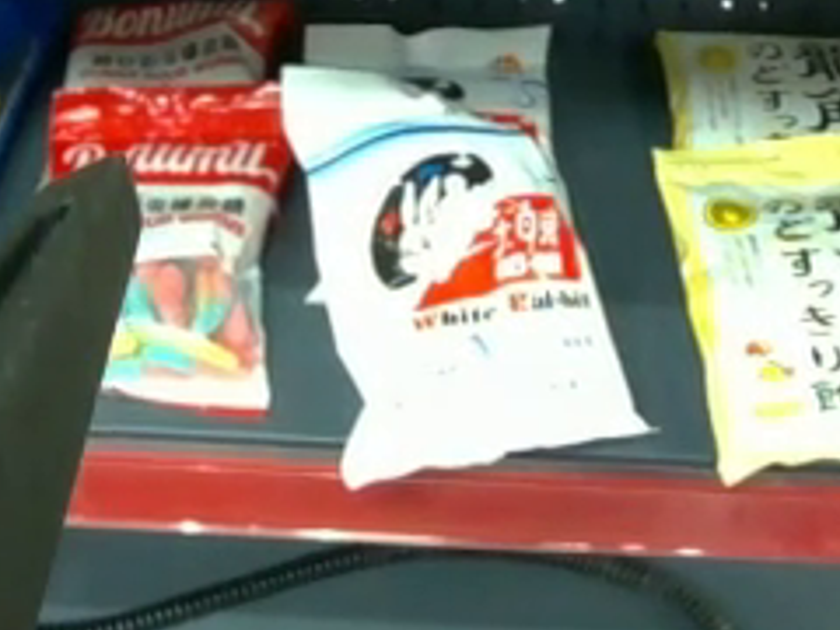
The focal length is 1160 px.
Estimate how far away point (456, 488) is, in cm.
46.7
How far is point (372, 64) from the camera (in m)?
0.58
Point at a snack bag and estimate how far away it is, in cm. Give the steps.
Pixel: (453, 264)
Edge pixels: (322, 277), (573, 231)
Size in pixels = sqrt((573 - 322)**2 + (277 - 231)**2) = 255 px
True size ~ 10.8 cm
Distance = focal length * true size / size in pixels = 1160 * 10.8 / 255 = 49.1 cm
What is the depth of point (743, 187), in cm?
54.4
